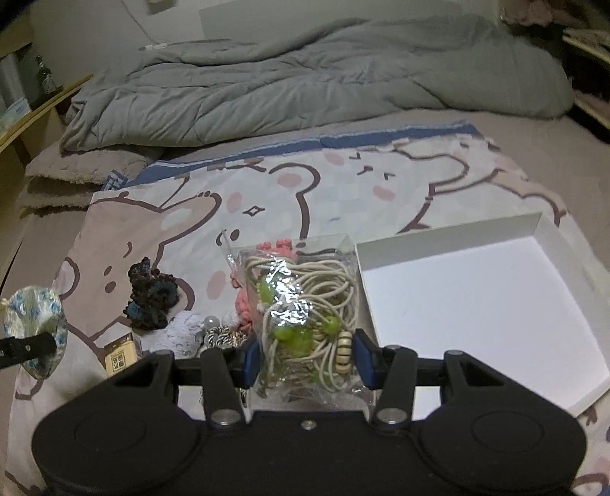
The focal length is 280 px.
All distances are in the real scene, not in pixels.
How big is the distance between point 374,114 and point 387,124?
66mm

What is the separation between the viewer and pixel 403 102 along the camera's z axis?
671 mm

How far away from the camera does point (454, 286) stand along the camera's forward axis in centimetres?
32.5

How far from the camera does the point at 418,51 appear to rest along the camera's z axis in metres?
0.732

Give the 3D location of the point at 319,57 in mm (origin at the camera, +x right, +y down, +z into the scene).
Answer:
(27, -679, 747)

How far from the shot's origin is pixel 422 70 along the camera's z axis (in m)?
0.641

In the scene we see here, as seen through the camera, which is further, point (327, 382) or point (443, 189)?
point (443, 189)

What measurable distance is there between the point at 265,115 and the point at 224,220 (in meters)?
0.364

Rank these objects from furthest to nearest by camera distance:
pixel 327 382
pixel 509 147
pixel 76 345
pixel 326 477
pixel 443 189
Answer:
pixel 509 147, pixel 443 189, pixel 76 345, pixel 327 382, pixel 326 477

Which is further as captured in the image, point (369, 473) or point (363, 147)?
point (363, 147)

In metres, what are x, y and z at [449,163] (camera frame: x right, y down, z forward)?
(0.274, -0.201, 0.491)

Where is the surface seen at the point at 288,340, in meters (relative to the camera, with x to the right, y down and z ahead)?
(-0.011, 0.035, 0.127)

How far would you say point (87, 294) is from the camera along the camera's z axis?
383mm

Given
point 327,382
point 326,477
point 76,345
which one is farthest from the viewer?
point 76,345

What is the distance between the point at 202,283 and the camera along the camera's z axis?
37.9 cm

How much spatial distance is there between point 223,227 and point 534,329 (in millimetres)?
476

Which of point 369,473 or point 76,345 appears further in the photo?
point 76,345

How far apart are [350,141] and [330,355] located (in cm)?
55.9

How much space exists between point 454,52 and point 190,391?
3.948ft

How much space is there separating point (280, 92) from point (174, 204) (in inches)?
16.12

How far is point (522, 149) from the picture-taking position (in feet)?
1.769

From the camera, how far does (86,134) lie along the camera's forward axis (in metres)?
0.499

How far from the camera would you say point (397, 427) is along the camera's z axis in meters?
0.052
